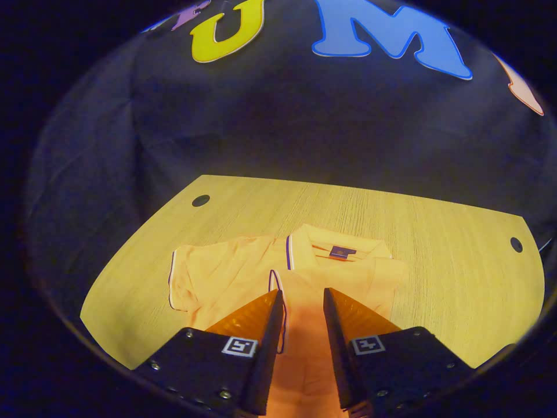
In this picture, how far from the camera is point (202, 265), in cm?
29.1 cm
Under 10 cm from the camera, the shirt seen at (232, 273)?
No
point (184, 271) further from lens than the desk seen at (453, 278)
Yes
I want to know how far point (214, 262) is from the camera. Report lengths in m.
0.293 m
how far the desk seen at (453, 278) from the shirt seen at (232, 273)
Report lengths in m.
0.350 m
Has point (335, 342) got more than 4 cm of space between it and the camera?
Yes
